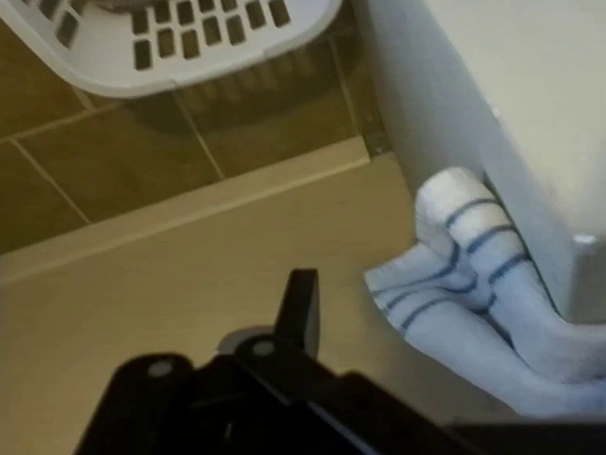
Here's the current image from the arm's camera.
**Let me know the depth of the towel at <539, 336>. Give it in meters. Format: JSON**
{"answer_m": 0.335}

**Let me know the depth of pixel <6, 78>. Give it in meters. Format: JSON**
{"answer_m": 1.011}

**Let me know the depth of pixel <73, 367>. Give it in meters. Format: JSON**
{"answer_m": 1.075}

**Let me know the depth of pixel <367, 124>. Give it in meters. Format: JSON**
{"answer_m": 1.151}

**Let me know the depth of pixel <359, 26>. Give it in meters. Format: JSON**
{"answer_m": 0.967}

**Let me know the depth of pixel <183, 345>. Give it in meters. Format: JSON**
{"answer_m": 1.028}

